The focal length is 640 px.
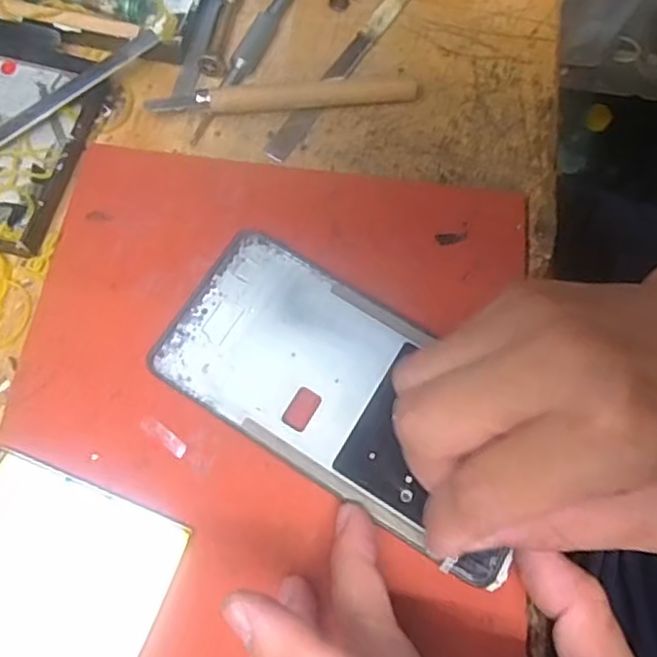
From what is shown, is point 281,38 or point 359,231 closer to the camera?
point 359,231

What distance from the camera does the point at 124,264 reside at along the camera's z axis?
10.84 inches

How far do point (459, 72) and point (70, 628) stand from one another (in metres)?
0.292

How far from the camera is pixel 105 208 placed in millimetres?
284

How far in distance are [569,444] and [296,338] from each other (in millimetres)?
117

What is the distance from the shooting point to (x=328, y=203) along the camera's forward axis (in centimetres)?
28.8

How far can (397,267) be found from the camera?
28.0 cm

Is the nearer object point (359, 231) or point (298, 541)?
point (298, 541)

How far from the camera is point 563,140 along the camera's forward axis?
0.849 meters

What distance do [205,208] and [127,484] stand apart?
0.391 feet

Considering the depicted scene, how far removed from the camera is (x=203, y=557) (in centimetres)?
24.6

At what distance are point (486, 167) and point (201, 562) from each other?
21.1 cm

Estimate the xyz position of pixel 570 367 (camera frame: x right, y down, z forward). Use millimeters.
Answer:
(70, 10, 190)

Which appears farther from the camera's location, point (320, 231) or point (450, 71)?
point (450, 71)

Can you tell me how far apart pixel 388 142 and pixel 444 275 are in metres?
0.074

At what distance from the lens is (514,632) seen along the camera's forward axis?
0.242 meters

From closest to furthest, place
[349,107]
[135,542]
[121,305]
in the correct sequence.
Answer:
[135,542] → [121,305] → [349,107]

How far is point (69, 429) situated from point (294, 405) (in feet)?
0.287

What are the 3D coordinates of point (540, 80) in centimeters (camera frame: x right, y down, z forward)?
(10.8, -12.7, 31.8)

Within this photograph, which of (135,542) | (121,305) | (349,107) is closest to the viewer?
(135,542)

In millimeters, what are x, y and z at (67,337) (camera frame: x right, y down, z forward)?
(-107, 3, 264)

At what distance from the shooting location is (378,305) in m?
0.270

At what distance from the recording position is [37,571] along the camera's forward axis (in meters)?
0.238
